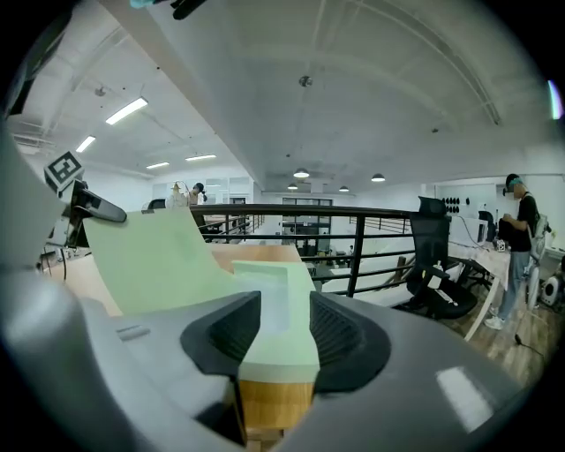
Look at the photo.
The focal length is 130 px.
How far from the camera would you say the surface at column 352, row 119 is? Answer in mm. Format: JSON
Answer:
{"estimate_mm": 2773}
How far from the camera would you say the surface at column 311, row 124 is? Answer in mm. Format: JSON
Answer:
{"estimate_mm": 3223}
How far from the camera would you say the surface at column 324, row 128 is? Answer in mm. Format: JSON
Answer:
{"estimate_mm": 3321}
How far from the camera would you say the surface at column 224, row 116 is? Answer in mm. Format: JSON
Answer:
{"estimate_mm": 1457}
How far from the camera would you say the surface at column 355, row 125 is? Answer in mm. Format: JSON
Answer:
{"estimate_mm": 2988}
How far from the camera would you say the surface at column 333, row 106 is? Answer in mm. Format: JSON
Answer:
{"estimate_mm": 2420}
